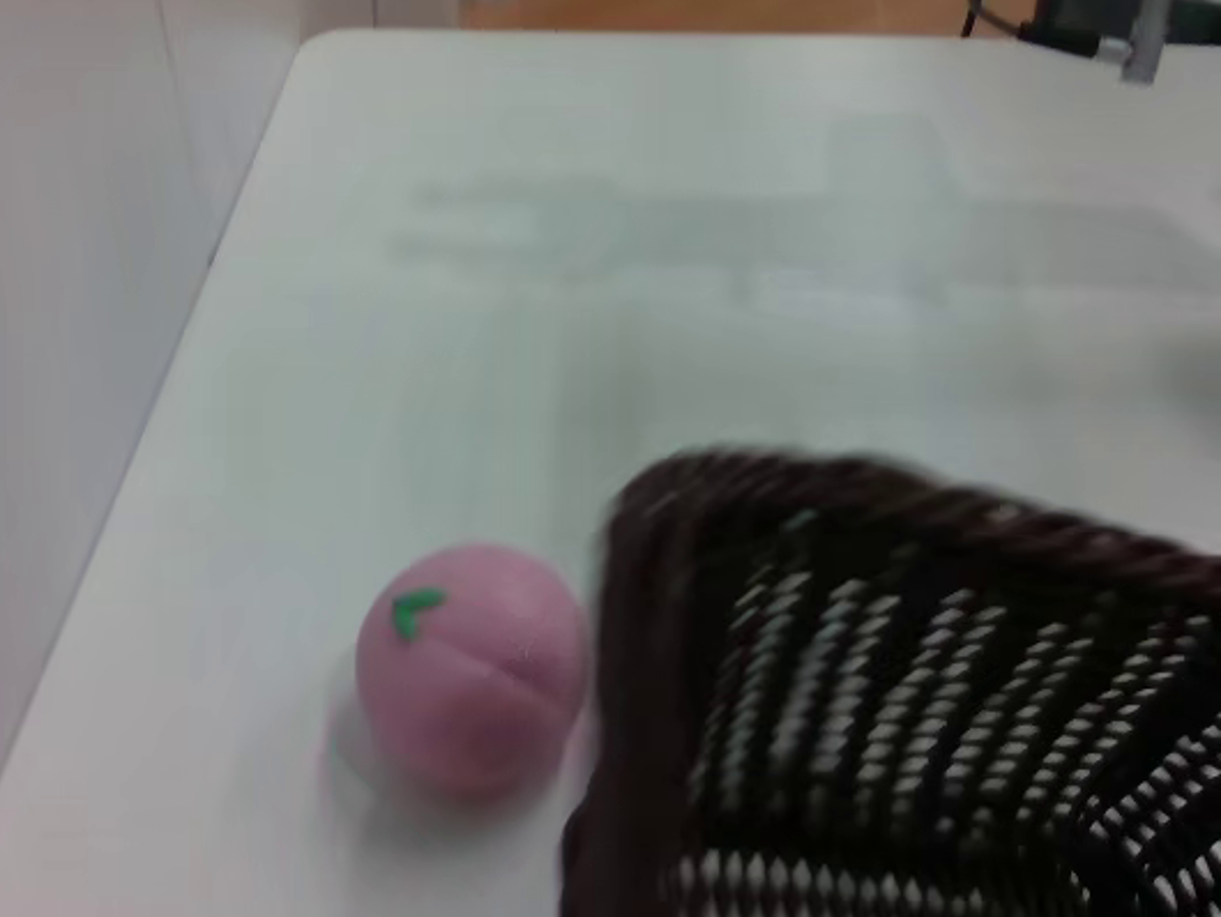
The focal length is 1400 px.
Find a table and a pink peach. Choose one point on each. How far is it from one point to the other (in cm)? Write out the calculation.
Table: at (669, 217), depth ≈ 58.9 cm
Pink peach: at (473, 664), depth ≈ 34.8 cm
Difference across the image ≈ 16.9 cm
Depth difference = 58.9 - 34.8 = 24.1 cm
Distance = √(difference across the image² + depth difference²) = √(16.9² + 24.1²) = 29.4 cm
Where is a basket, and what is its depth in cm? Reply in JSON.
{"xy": [899, 722], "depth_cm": 33.9}
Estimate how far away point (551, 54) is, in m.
0.696
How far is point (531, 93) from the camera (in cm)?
66.7
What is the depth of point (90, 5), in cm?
43.8
